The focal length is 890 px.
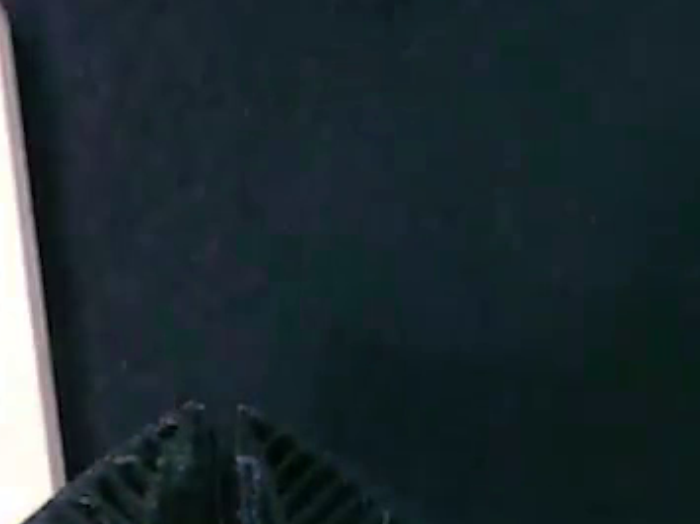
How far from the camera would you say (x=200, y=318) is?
158 millimetres

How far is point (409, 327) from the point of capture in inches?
6.34

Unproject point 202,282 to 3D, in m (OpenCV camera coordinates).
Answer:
(-0.026, 0.004, 0.158)

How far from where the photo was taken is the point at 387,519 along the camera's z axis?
104 mm

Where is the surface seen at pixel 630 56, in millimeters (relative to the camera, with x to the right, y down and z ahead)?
(51, -38, 173)

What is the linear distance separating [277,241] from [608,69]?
0.227 feet

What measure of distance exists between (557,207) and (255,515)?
83 millimetres

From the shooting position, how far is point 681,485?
162 millimetres

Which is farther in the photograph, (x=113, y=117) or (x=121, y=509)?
(x=113, y=117)

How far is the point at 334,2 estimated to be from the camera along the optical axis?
0.552 feet

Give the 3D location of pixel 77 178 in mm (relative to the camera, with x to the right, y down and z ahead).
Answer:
(-49, -15, 159)

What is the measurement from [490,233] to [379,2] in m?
0.047

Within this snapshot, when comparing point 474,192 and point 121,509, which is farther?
point 474,192

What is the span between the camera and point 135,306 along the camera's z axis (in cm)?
15.7

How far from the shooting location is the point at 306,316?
0.159m

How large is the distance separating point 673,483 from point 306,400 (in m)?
0.067

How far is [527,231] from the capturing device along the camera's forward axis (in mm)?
166

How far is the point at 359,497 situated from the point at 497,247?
0.069 metres

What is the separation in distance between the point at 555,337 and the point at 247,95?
71mm

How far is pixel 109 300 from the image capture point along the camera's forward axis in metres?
0.156
